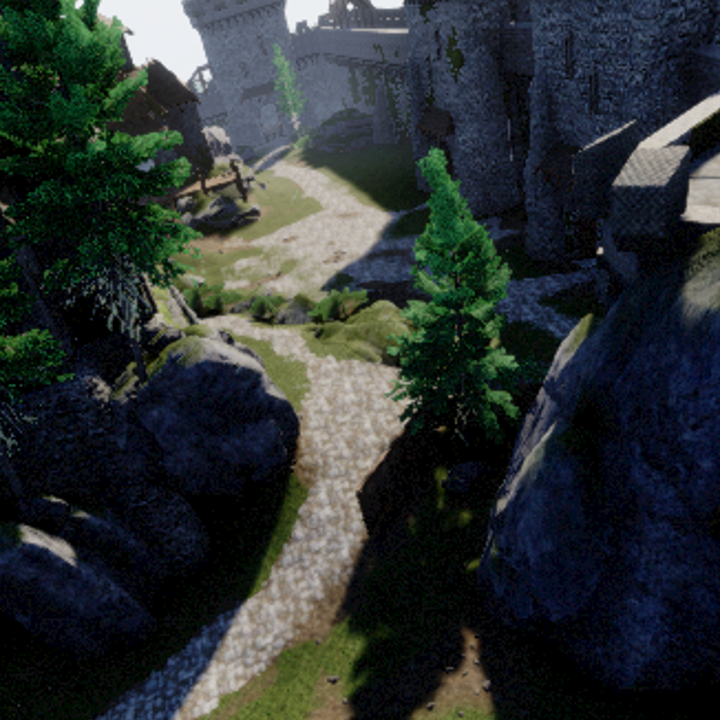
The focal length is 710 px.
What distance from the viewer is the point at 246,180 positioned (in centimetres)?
6666

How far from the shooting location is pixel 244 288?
165ft

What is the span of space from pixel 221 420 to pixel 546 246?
2639 cm

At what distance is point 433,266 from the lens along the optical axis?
24012 mm

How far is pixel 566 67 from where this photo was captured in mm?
38342

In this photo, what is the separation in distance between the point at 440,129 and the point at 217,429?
123 feet

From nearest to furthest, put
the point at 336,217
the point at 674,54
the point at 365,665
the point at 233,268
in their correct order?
the point at 365,665 → the point at 674,54 → the point at 233,268 → the point at 336,217

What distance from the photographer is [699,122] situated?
2360 centimetres

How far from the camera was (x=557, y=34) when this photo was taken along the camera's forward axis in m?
38.6

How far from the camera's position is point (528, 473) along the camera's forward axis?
66.4ft

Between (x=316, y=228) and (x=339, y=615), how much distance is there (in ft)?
134

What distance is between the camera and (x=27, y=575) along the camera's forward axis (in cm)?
2079

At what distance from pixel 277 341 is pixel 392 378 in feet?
25.9

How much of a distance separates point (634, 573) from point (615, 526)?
1279 mm

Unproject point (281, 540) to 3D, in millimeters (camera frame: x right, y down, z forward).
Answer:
(-2928, 6749, 25409)

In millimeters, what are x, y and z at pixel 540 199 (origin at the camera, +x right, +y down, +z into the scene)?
(10201, -8740, 43117)

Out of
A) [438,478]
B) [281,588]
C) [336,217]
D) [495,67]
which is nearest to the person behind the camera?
[281,588]

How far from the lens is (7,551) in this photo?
20434 mm

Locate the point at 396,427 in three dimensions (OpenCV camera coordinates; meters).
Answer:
(1.44, 2.87, 28.65)

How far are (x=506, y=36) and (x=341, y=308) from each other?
76.3 feet

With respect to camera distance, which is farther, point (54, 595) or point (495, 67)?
point (495, 67)

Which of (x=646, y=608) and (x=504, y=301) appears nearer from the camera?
(x=646, y=608)

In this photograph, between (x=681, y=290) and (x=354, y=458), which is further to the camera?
(x=354, y=458)
